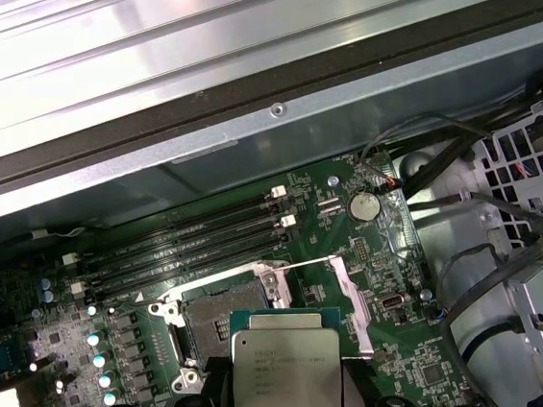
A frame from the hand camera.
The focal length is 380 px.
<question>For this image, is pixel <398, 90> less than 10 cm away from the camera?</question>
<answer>no</answer>
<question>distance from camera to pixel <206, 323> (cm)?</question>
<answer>25.9</answer>
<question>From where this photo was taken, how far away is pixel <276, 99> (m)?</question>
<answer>0.123</answer>
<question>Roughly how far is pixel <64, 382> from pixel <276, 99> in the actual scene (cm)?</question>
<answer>25.2</answer>
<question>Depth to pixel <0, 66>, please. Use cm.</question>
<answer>29.8</answer>
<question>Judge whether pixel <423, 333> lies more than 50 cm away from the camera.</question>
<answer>no</answer>
